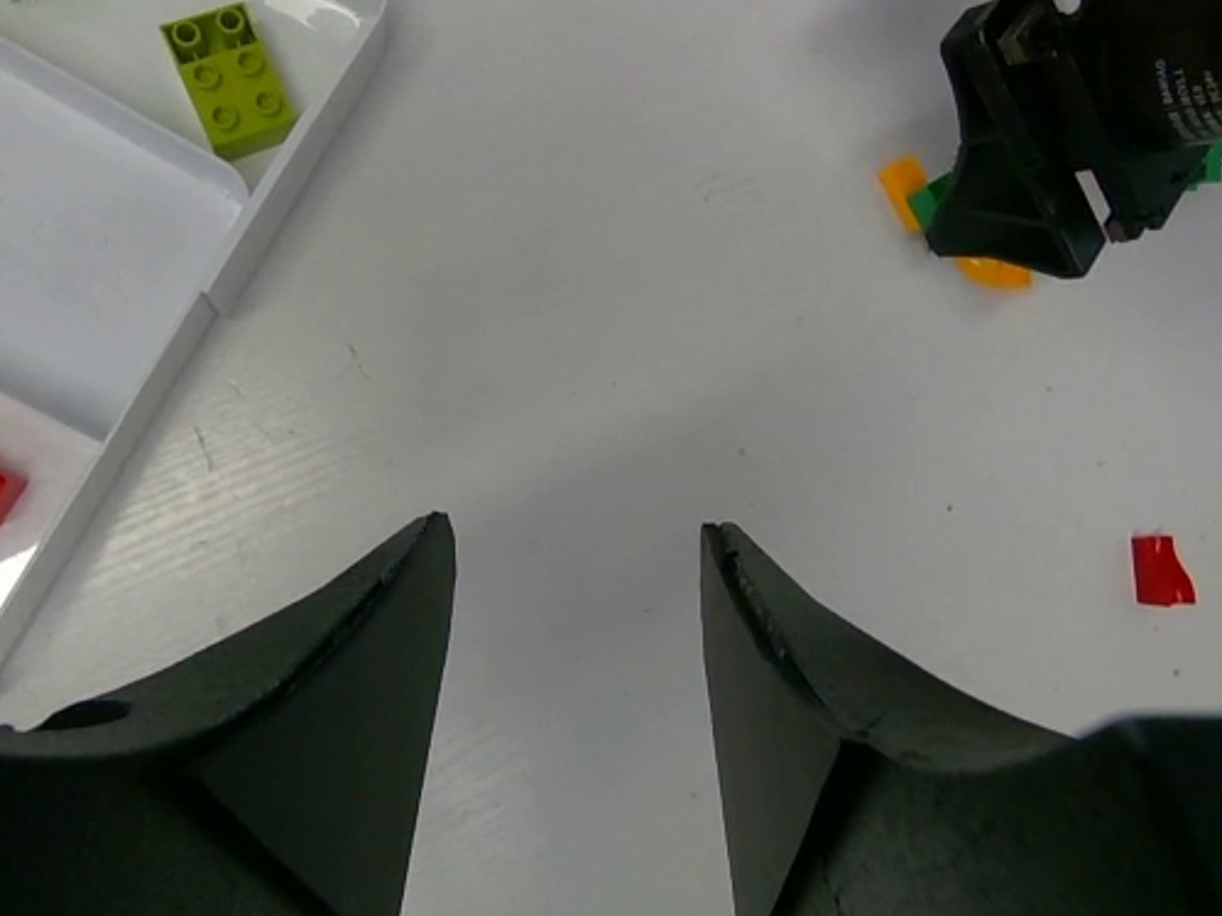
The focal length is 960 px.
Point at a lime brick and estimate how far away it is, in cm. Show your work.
Location: (231, 79)
Edge pixels: (203, 16), (262, 148)
Span in the image = sqrt((262 - 203)^2 + (148 - 16)^2) = 145 px
Real span ≈ 5.3 cm
Depth = focal length * real span / span in the image = 960 * 5.3 / 145 = 35.1 cm
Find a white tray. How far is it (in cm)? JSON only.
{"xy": [45, 233], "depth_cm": 34.0}
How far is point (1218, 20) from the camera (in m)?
0.265
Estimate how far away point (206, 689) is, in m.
0.081
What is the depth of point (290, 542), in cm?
35.6
